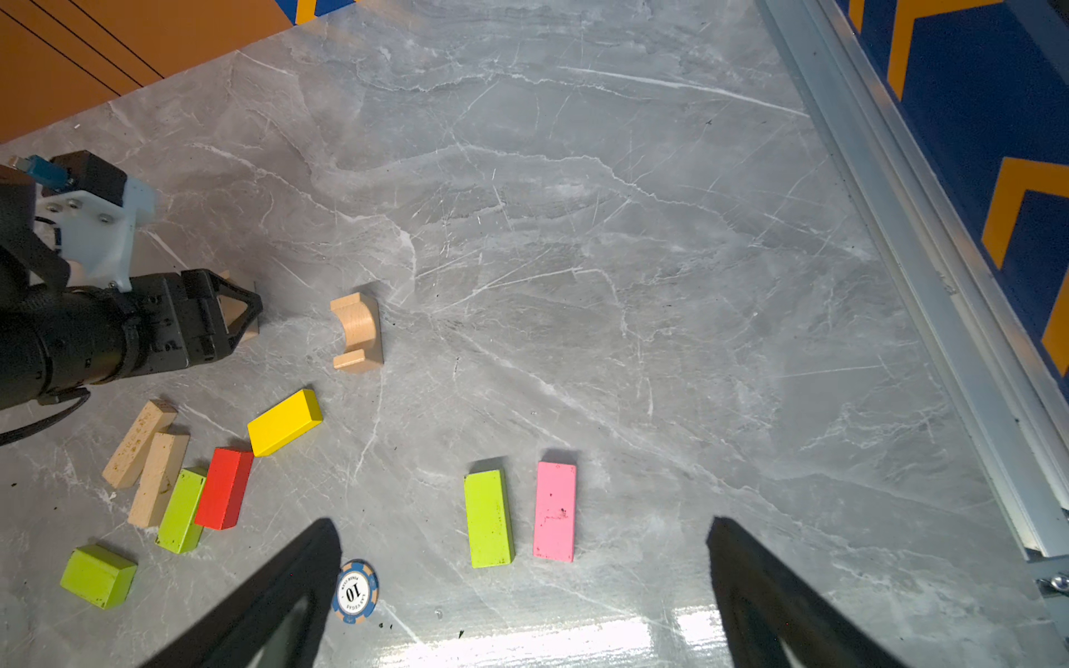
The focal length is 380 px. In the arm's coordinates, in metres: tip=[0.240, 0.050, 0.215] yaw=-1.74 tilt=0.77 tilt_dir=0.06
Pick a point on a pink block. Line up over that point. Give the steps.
Pink block: at (554, 495)
Spot straight below the gripper: (575, 472)
Offset right in the image ≈ -0.016 m
Offset up in the image ≈ -0.015 m
Image right, in the arm's axes = (cos(yaw), sin(yaw)) = (cos(-1.74), sin(-1.74)) = (-0.168, -0.986)
Image up, in the arm's axes = (-sin(yaw), cos(yaw)) = (0.986, -0.168)
Move = offset right * image right + offset up * image up = -0.016 * (-0.168, -0.986) + (-0.015) * (0.986, -0.168) = (-0.012, 0.018) m
New position = tip + move = (0.240, 0.050) + (-0.012, 0.018) = (0.228, 0.068) m
Length of the move = sqrt((-0.012)^2 + 0.018^2) = 0.022 m
Lined up before the move (within 0.02 m)? 0.022 >= 0.02, so no
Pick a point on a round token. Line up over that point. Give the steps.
Round token: at (354, 602)
Spot straight below the gripper: (575, 472)
Offset right in the image ≈ -0.177 m
Offset up in the image ≈ -0.092 m
Image right, in the arm's axes = (cos(yaw), sin(yaw)) = (cos(-1.74), sin(-1.74)) = (-0.168, -0.986)
Image up, in the arm's axes = (-sin(yaw), cos(yaw)) = (0.986, -0.168)
Move = offset right * image right + offset up * image up = -0.177 * (-0.168, -0.986) + (-0.092) * (0.986, -0.168) = (-0.061, 0.190) m
New position = tip + move = (0.240, 0.050) + (-0.061, 0.190) = (0.179, 0.240) m
Length of the move = sqrt((-0.061)^2 + 0.190^2) = 0.200 m
Lined up before the move (within 0.02 m)? 0.200 >= 0.02, so no
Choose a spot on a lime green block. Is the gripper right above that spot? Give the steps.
Lime green block: at (484, 485)
Spot straight below the gripper: (575, 472)
Offset right in the image ≈ -0.069 m
Offset up in the image ≈ -0.010 m
Image right, in the arm's axes = (cos(yaw), sin(yaw)) = (cos(-1.74), sin(-1.74)) = (-0.168, -0.986)
Image up, in the arm's axes = (-sin(yaw), cos(yaw)) = (0.986, -0.168)
Move = offset right * image right + offset up * image up = -0.069 * (-0.168, -0.986) + (-0.010) * (0.986, -0.168) = (0.002, 0.070) m
New position = tip + move = (0.240, 0.050) + (0.002, 0.070) = (0.242, 0.120) m
Length of the move = sqrt(0.002^2 + 0.070^2) = 0.070 m
Lined up (within 0.02 m)? 0.070 >= 0.02, so no
